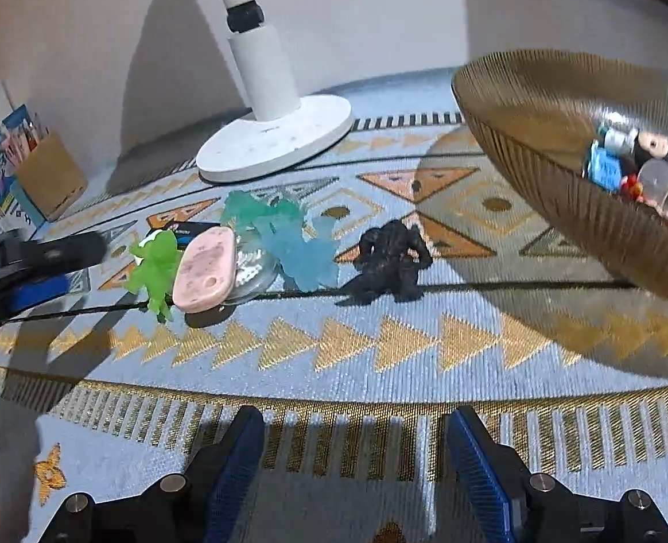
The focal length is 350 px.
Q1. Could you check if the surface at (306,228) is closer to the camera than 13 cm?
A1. No

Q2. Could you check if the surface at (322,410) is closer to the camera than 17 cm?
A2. Yes

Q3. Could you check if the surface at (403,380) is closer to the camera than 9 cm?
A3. No

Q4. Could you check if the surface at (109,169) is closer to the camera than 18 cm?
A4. No

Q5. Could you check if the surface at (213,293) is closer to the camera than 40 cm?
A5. Yes

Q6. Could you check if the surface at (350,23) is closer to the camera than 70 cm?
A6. Yes

